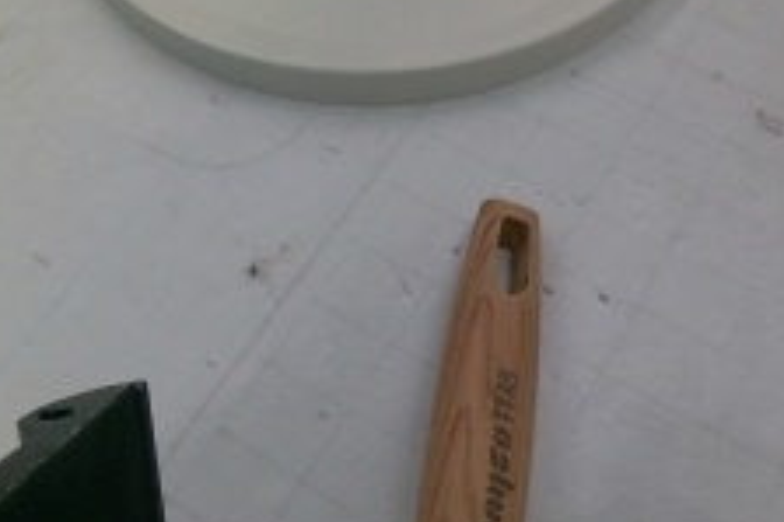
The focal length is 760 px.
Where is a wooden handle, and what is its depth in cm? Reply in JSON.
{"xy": [477, 464], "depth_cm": 15.4}
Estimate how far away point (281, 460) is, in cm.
17.7
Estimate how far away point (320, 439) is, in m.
0.18
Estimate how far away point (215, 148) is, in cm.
21.0
